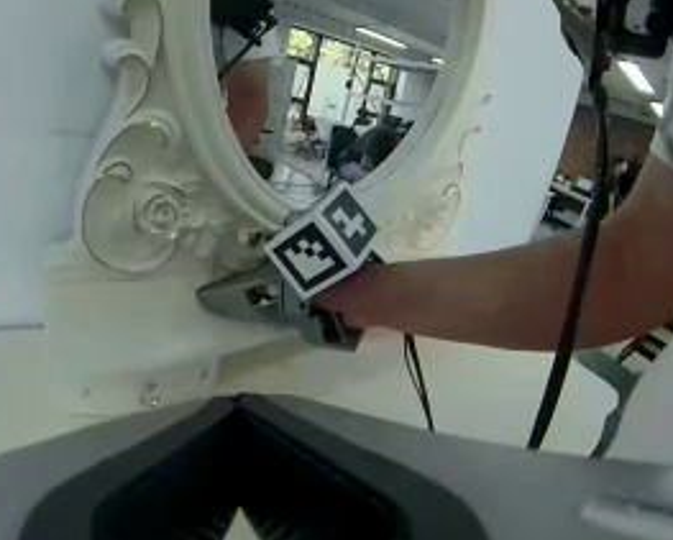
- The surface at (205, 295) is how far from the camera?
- 17.2 inches
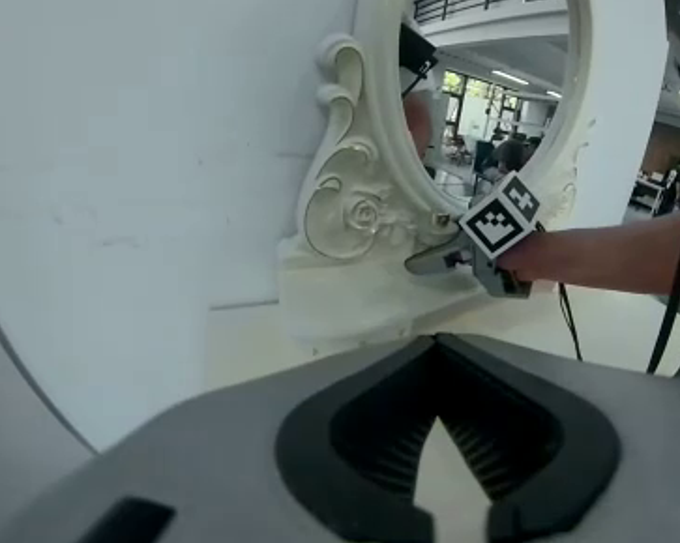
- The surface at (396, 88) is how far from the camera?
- 12.3 inches
